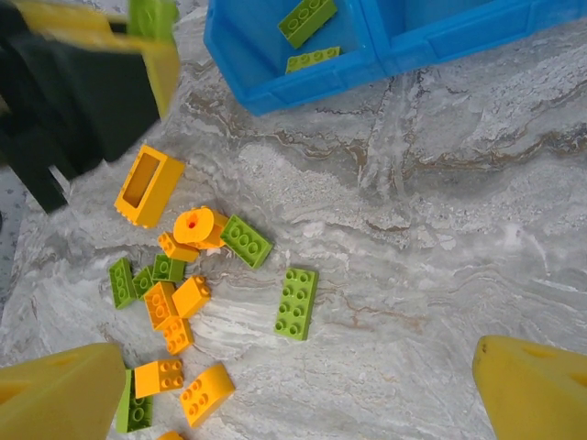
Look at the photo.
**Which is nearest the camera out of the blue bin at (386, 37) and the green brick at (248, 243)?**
the blue bin

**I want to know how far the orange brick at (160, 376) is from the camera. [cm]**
37.5 centimetres

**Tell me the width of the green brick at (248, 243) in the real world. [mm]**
33 millimetres

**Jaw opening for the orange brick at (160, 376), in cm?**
3.2 centimetres

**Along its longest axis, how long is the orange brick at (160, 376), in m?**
0.050 metres

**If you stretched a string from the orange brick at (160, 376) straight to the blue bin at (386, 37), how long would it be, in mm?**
391 millimetres

